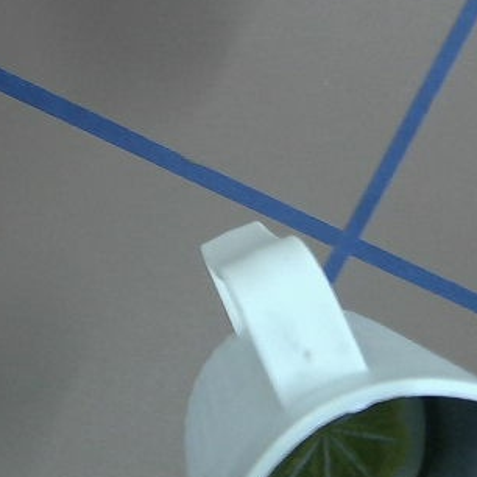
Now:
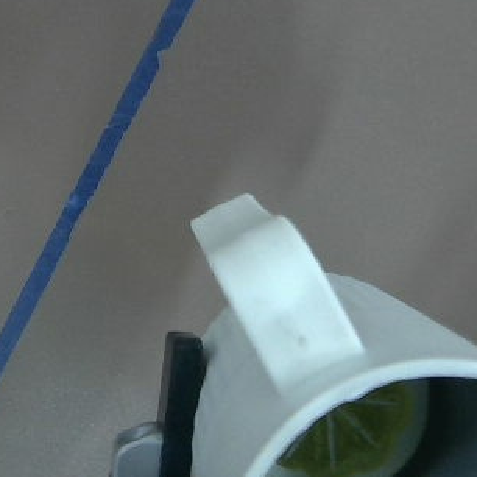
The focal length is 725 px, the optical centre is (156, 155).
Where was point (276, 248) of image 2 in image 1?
moved
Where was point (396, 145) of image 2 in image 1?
hidden
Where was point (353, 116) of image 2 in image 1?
hidden
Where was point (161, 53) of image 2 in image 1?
hidden
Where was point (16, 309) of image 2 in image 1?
out of view
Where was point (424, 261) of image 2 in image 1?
out of view
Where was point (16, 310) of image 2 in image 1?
out of view
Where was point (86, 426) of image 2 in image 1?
out of view
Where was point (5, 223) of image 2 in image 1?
out of view
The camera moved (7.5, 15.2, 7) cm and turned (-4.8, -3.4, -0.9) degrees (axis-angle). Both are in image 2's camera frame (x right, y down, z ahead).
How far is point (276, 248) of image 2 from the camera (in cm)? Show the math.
Match in image 1: it moved, so can't triangulate
Depth by eye ≈ 16.2 cm
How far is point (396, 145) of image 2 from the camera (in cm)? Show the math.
Match in image 1: hidden, so can't triangulate
Depth by eye ≈ 34.9 cm
